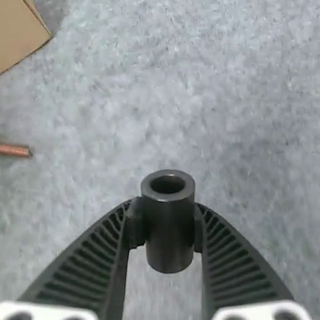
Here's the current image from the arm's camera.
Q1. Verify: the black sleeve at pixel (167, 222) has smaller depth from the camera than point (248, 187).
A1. Yes

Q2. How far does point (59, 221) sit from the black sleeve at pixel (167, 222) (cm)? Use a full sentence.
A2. A straight line from the black sleeve at pixel (167, 222) to point (59, 221) would be 16.4 cm long.

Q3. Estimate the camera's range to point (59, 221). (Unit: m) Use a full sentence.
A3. The distance from the camera to point (59, 221) is 0.258 m.

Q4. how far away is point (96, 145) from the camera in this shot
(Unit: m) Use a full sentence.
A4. From where the picture was taken, point (96, 145) is about 0.274 m away.

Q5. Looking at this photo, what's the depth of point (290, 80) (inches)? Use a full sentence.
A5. The range from the camera to point (290, 80) is 10.0 in.

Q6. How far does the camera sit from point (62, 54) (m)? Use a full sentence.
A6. Relative to the camera, point (62, 54) sits at a depth of 0.319 m.

